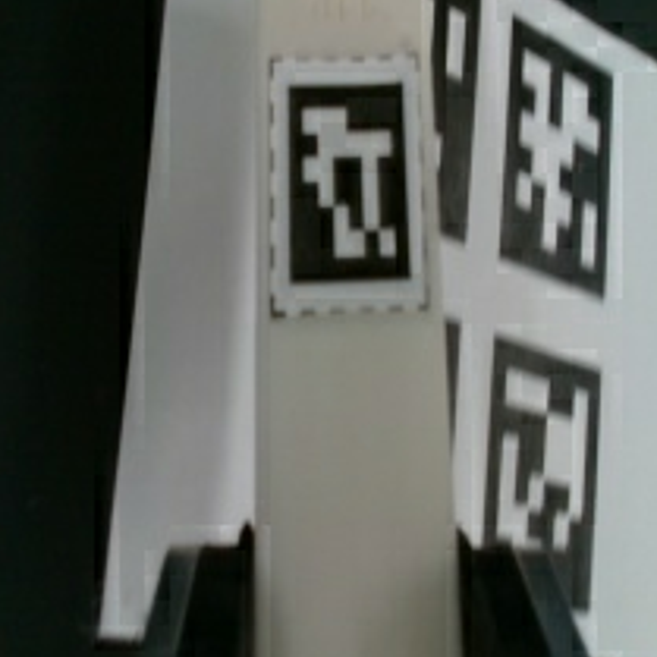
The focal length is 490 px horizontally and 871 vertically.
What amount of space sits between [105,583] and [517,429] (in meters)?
0.126

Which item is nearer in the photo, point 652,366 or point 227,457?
point 227,457

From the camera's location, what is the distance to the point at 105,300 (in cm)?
12.3

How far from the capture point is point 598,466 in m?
0.179

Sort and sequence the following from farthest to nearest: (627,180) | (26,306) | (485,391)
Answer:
(627,180) → (485,391) → (26,306)

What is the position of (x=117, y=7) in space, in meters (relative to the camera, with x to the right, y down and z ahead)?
(-0.054, -0.046, 0.126)

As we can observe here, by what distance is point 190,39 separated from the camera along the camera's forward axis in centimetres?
13.2

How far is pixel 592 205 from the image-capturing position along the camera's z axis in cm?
18.1

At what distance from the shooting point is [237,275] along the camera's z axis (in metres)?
0.135

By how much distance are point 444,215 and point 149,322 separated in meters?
0.091

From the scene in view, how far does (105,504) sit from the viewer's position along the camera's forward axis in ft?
0.400

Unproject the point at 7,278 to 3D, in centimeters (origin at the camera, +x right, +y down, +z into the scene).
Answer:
(-7.5, -0.7, 11.6)

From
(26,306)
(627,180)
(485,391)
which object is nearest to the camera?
(26,306)

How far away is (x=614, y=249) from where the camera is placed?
0.184 m

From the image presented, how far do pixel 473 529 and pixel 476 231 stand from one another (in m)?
0.054

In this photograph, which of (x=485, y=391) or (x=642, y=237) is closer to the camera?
(x=485, y=391)

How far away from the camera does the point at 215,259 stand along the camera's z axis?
0.436ft

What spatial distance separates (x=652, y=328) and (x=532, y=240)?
59mm

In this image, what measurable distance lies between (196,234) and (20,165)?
41mm

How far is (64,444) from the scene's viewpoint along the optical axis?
0.119m

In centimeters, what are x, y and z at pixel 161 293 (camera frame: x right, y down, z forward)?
(-4.3, -0.5, 12.8)
